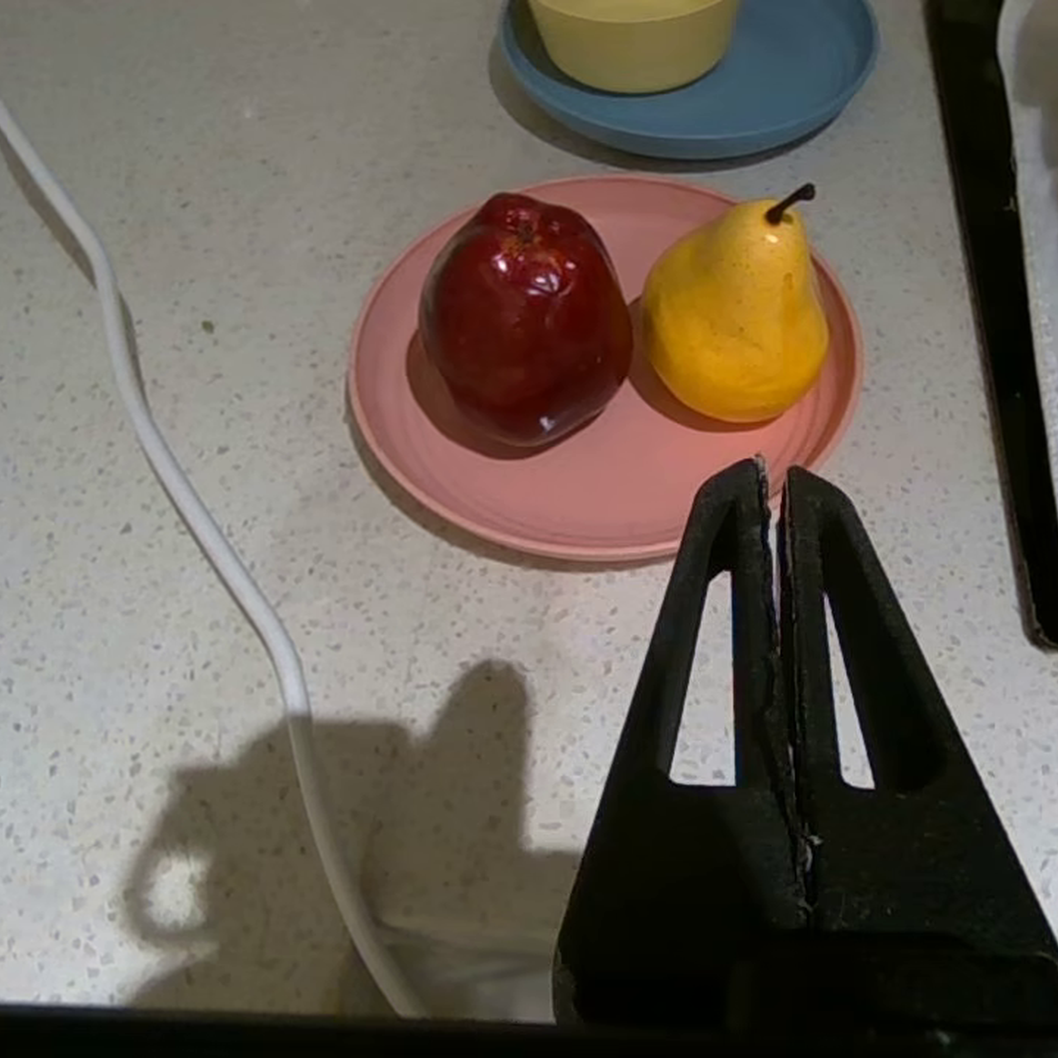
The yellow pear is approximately 6.3 centimeters in width.
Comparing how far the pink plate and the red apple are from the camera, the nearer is the red apple.
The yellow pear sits 31.6 centimeters from the camera.
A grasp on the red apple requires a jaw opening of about 6.6 centimeters.
